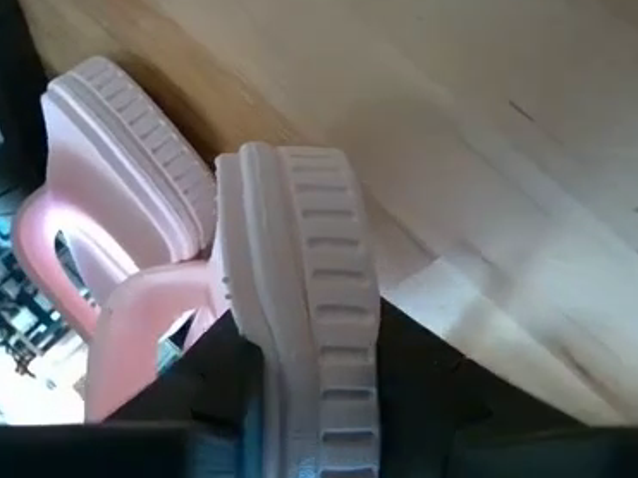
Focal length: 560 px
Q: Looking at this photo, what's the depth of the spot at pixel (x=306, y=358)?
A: 8.1 centimetres
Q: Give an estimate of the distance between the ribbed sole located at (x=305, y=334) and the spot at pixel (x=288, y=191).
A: 2.6 centimetres
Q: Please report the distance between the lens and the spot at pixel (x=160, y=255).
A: 17.7 centimetres
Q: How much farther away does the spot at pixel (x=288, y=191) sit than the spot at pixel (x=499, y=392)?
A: 2.6 centimetres
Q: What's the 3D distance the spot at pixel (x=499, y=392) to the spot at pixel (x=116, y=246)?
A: 15.7 centimetres
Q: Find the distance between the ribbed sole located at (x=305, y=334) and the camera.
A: 8.2 centimetres
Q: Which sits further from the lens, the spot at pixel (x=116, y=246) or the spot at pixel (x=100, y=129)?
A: the spot at pixel (x=116, y=246)
